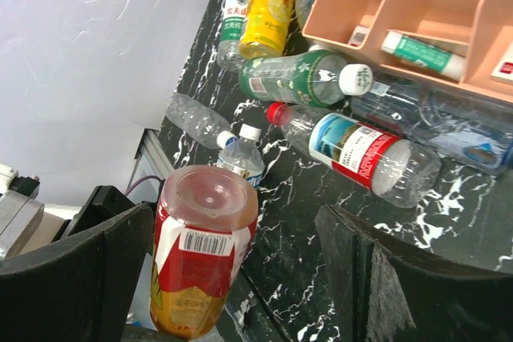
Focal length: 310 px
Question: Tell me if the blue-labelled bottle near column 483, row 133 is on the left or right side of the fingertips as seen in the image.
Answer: right

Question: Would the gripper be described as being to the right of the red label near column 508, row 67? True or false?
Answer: False.

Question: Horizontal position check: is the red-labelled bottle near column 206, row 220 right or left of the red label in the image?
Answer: left

